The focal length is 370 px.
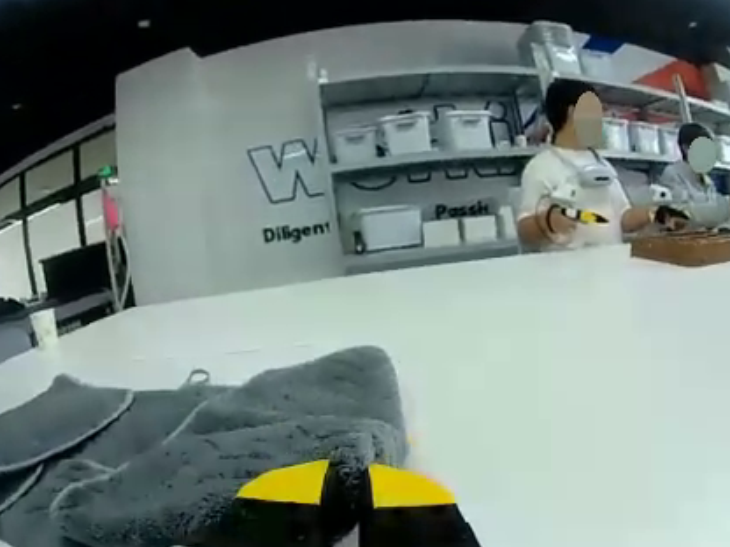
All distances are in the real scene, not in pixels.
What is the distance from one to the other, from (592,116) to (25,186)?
5.332 m

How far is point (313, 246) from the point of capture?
2.775 metres

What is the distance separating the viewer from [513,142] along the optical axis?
8.855 ft

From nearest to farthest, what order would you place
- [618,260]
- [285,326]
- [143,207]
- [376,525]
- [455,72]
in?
[376,525] → [285,326] → [618,260] → [455,72] → [143,207]

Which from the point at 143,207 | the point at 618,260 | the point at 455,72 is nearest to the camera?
the point at 618,260

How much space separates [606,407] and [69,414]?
460mm

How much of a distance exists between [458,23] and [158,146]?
105.05 inches

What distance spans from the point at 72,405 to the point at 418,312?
0.484 m

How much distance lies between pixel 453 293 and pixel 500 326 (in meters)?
0.229

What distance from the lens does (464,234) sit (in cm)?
239.9

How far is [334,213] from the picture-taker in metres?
2.104

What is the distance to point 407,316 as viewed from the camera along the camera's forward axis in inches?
21.94

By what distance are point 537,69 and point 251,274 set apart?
2570mm

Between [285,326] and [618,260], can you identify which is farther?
[618,260]

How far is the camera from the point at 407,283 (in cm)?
85.4

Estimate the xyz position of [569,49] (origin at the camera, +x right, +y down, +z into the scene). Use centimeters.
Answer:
(152.4, -165.0, 206.1)

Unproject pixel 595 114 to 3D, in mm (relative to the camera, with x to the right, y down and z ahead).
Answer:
(917, -634, 1165)

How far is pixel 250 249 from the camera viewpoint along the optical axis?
2.750 m

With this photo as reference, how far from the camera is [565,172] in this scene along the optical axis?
1.188m

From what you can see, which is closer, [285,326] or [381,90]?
[285,326]

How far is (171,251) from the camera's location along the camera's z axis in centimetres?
261.3

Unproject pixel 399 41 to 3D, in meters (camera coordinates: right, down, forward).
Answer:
(0.311, -1.887, 2.587)
